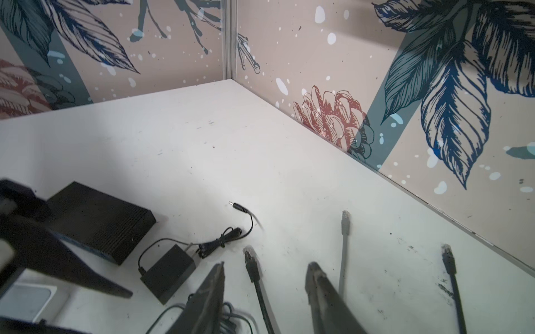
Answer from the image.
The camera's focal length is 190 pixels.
To shift the view from the black switch at 98,220 toward the black Ethernet plug at 249,257, should the camera pan right or left? Answer: right
Would pushing the black switch at 98,220 toward the gripper mean moving it rightward in the camera's view? Answer: yes
